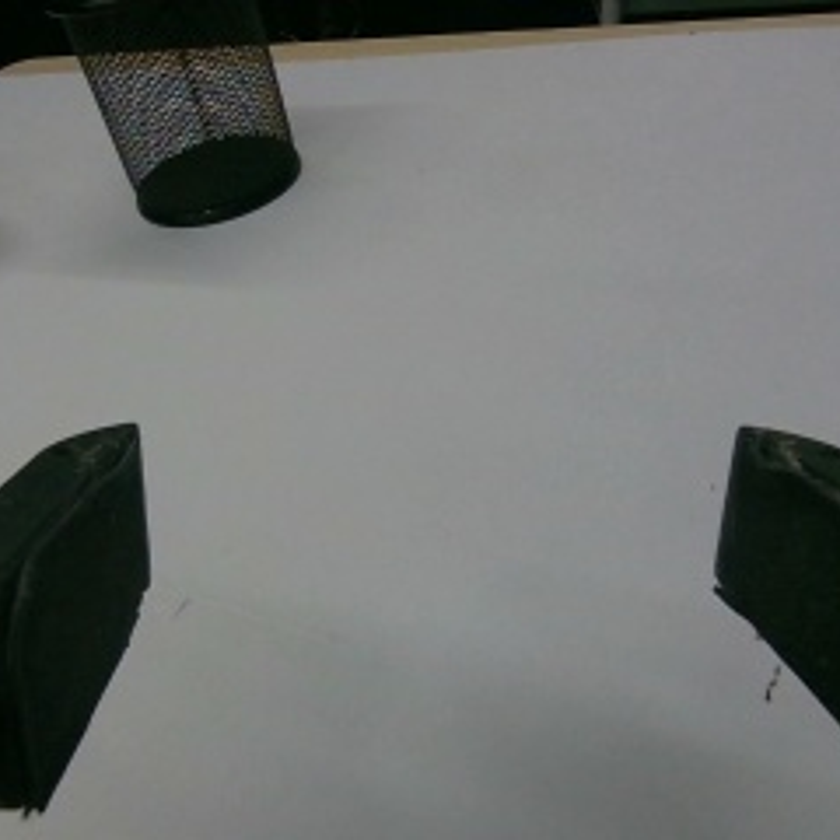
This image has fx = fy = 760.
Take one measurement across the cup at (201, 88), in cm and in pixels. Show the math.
Real size ≈ 7.6 cm
Edge pixels: (105, 121), (271, 66)
Apparent size = sqrt((271 - 105)^2 + (121 - 66)^2) = 175 px
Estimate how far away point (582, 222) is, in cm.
29.0
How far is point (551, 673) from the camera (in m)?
0.165
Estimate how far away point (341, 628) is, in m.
0.182
